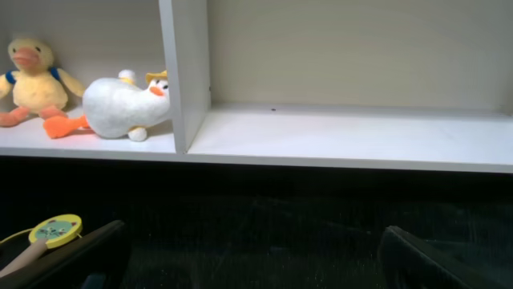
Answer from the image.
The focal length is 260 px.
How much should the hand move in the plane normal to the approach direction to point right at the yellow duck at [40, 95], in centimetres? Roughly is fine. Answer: 32 centimetres to the left, 4 centimetres down.
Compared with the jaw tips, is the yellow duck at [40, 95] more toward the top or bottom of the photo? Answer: Top.
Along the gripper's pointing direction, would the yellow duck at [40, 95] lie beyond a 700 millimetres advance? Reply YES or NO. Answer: NO.
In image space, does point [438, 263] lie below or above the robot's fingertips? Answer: Below.
